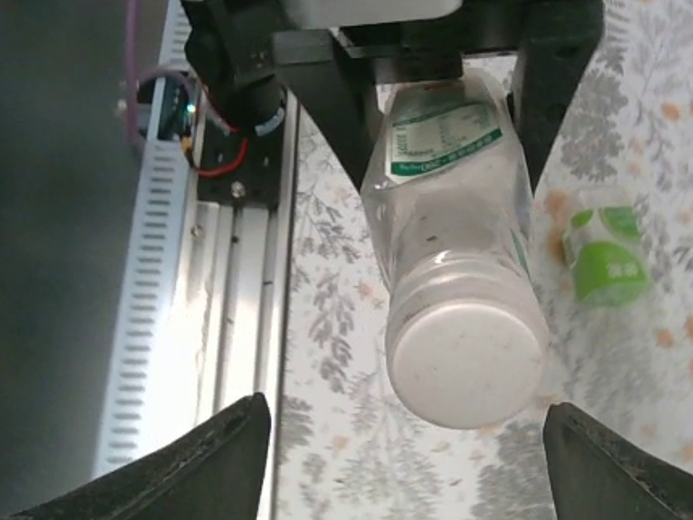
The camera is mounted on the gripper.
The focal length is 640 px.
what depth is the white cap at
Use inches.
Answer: About 5.8 in.
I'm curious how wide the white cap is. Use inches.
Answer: About 1.5 in.
